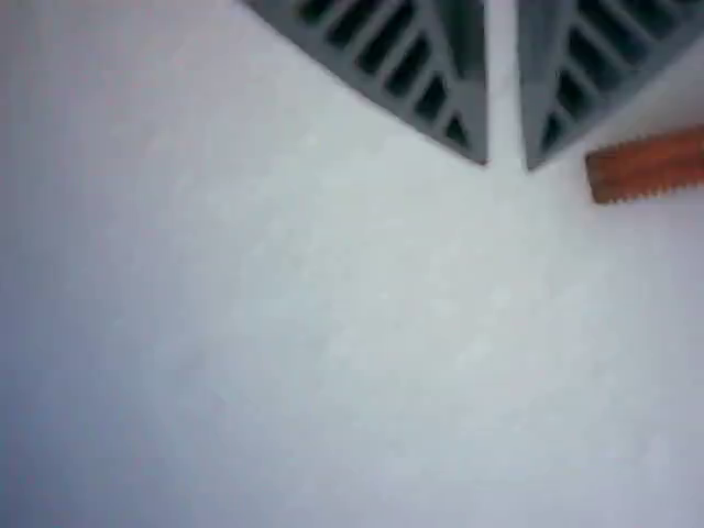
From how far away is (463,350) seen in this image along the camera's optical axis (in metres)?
0.174

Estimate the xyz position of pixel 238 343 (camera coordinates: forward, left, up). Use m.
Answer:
(0.182, 0.042, -0.029)

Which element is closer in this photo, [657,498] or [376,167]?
[657,498]

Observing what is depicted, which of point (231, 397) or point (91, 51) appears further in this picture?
point (91, 51)

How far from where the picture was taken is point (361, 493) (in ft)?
0.516

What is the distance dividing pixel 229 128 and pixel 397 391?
0.139 meters

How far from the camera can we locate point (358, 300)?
0.185 m

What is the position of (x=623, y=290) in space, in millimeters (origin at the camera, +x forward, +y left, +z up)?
(178, -97, -10)

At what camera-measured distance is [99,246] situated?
20.6 centimetres

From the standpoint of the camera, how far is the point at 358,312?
18.3 cm

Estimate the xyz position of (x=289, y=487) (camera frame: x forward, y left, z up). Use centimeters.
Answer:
(16.0, 2.0, -7.2)

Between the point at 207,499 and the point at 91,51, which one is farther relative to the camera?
the point at 91,51

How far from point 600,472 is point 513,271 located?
7.1 centimetres

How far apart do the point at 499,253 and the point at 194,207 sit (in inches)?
4.97

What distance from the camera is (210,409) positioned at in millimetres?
173

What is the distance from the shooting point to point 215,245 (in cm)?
20.1

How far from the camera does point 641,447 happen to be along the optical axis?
15.6 centimetres

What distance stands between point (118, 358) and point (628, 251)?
193 mm

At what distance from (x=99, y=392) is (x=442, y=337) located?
0.124m

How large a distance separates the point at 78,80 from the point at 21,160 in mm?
48

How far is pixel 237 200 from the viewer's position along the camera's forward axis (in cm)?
21.0
